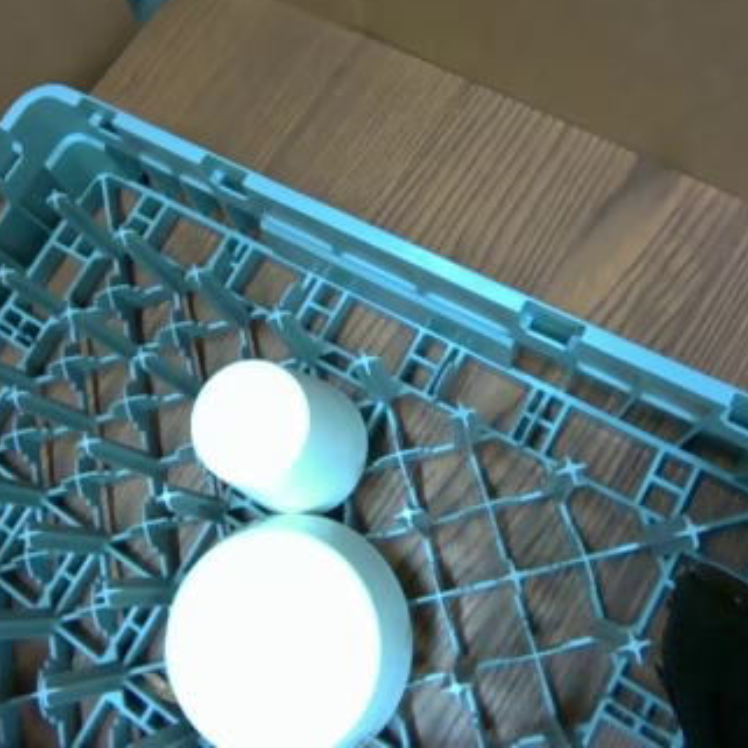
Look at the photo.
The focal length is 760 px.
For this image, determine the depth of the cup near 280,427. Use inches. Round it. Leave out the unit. 13
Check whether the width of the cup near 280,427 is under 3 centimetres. no
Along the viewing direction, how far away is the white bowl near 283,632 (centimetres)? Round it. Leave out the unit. 34
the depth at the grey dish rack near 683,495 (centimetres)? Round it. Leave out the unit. 39
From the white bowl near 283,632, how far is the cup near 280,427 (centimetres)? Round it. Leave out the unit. 9
